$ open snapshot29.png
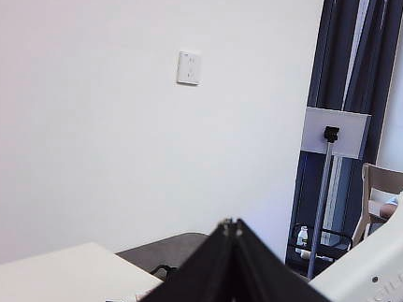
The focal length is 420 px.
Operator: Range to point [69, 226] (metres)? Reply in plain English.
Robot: The camera is separated from point [69, 226] by 1.03 metres.
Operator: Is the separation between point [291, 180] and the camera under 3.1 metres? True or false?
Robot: true
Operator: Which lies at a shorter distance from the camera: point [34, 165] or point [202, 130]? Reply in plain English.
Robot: The nearer to the camera, of point [34, 165] and point [202, 130], is point [34, 165].
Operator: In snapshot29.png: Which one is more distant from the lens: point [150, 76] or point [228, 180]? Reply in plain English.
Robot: Between point [150, 76] and point [228, 180], the object deeper in the scene is point [228, 180].
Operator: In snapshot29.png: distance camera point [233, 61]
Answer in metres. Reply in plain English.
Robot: By my estimate, point [233, 61] is 1.38 metres from the camera.
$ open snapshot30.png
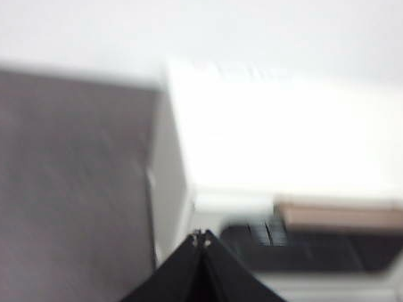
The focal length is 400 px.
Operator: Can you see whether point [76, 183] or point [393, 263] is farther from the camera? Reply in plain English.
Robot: Seen from the camera, of point [76, 183] and point [393, 263] the further one is point [76, 183].
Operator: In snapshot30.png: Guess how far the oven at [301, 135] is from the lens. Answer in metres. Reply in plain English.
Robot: Seen from the camera, the oven at [301, 135] lies at a depth of 0.42 metres.
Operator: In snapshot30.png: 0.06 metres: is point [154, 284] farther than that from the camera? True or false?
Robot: true
